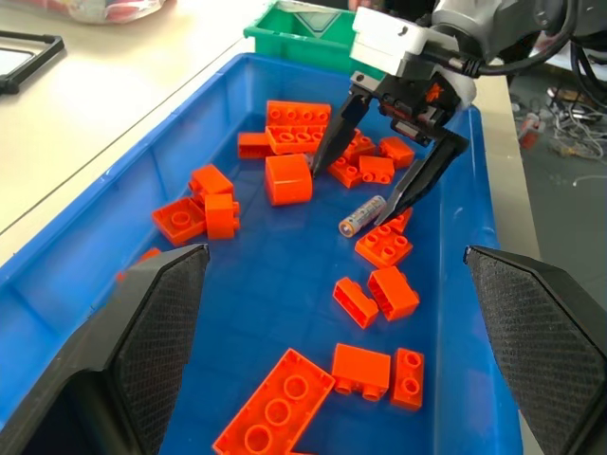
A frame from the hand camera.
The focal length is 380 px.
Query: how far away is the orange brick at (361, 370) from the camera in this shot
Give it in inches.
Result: 7.5
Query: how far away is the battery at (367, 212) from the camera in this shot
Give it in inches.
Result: 10.9
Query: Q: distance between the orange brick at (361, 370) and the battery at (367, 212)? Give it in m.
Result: 0.121
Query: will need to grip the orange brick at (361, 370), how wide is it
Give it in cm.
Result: 2.9
